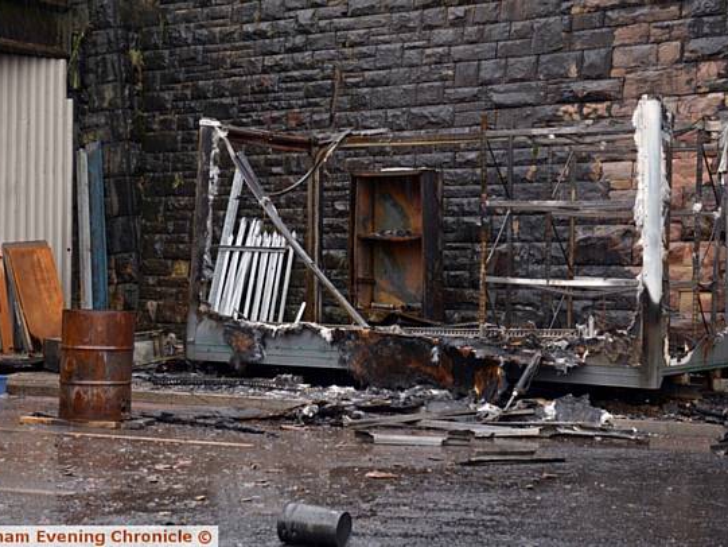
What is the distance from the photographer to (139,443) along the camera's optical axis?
31.5ft

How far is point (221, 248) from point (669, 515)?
24.9 feet

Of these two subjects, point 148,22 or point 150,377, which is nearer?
point 150,377

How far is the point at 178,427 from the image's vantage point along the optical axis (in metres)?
10.6

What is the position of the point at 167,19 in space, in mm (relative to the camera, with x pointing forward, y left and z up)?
(17509, 2586, 3339)

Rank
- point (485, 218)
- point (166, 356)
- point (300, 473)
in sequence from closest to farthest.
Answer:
point (300, 473) < point (485, 218) < point (166, 356)

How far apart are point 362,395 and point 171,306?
5.83 metres

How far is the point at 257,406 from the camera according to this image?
38.8 ft

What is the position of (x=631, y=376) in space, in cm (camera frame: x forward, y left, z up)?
(1121, -226, -87)

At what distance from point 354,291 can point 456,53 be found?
292cm

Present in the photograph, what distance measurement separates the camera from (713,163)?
524 inches

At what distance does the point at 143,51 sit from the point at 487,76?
17.6 ft

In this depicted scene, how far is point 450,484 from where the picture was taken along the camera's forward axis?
26.1ft

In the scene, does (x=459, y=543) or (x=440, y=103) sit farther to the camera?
(x=440, y=103)

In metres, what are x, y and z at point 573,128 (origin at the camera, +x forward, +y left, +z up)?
(12.09, -1.91, 1.32)

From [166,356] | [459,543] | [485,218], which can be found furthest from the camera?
[166,356]

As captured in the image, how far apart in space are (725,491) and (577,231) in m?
6.25

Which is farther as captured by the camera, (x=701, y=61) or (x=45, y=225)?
(x=45, y=225)

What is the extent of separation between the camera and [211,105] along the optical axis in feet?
55.9

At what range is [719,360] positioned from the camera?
12293 mm

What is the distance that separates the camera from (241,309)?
15005 mm

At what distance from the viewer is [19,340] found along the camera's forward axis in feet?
53.4

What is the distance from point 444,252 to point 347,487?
7.14 meters
